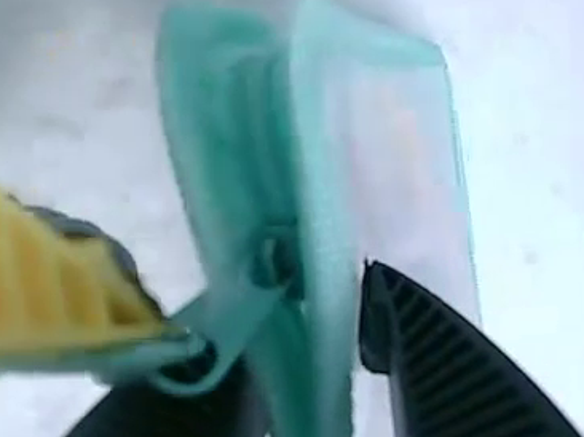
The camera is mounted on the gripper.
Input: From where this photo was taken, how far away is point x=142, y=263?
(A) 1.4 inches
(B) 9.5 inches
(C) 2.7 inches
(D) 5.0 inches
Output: B
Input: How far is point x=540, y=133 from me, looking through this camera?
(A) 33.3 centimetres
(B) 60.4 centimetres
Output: A
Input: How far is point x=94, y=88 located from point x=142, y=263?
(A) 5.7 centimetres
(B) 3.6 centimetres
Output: A
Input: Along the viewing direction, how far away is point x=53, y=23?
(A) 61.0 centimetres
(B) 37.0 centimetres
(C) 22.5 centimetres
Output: C
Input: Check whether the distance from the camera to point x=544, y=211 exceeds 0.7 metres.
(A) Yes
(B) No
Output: B
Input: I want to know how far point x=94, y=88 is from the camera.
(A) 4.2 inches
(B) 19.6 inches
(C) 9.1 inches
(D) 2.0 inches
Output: C
